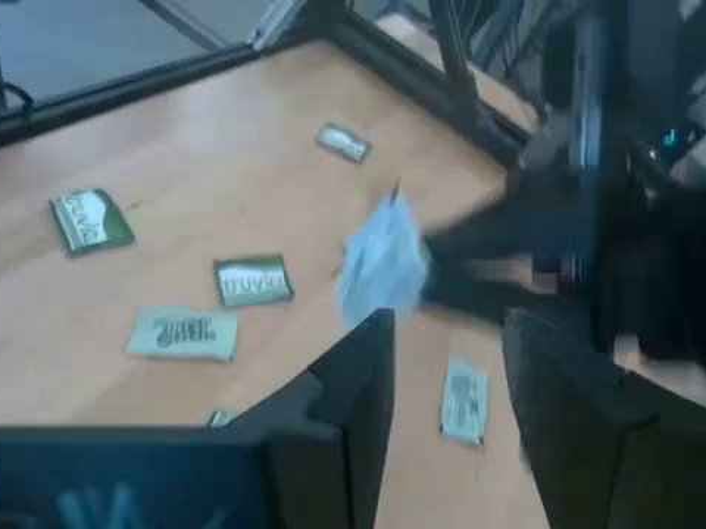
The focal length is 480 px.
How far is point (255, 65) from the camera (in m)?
0.505
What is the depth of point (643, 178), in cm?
15.3
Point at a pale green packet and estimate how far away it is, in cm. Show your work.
Location: (177, 332)
Edge pixels: (134, 330), (236, 337)
Size in the image = √((236 − 134)² + (337 − 330)²) = 102 px
True size ≈ 6.0 cm
Distance = focal length × true size ÷ size in the image = 480 × 6.0 ÷ 102 = 28.2 cm
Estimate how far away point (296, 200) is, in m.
0.407
